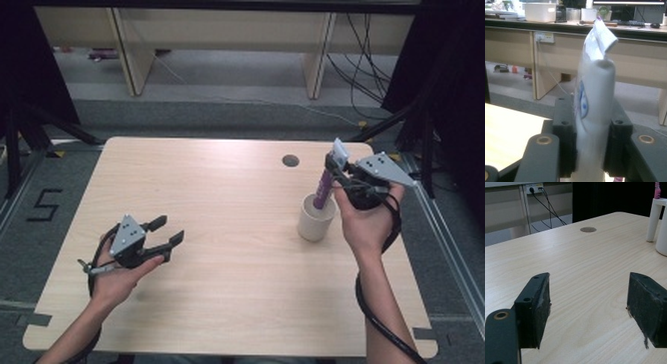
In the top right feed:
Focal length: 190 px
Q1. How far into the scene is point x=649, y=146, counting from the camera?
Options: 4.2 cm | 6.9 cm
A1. 6.9 cm

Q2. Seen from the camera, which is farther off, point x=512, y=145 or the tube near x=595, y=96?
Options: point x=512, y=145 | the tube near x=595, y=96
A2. point x=512, y=145

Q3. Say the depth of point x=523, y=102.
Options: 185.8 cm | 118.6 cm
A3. 185.8 cm

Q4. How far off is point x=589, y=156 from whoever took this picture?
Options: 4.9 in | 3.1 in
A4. 3.1 in

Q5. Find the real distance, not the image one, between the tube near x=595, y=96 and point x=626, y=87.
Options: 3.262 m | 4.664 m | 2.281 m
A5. 2.281 m

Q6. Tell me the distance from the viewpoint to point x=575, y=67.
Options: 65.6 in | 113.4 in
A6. 65.6 in

